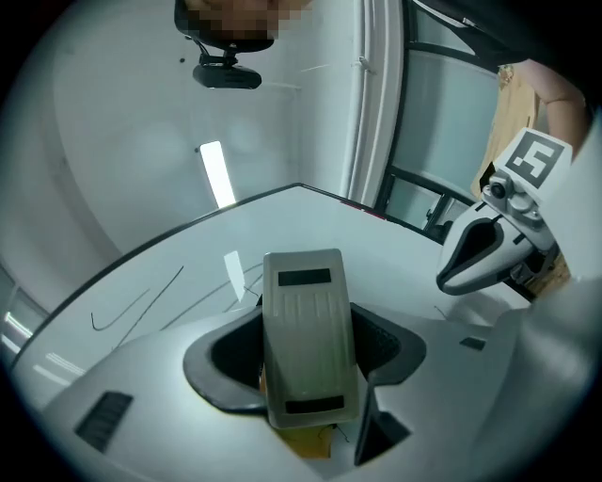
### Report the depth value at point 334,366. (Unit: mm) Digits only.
74

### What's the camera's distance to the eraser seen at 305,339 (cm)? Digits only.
8

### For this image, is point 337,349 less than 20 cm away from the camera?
yes

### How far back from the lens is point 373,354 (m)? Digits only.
0.07

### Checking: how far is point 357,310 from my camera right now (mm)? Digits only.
91

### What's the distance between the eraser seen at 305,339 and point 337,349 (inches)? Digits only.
1

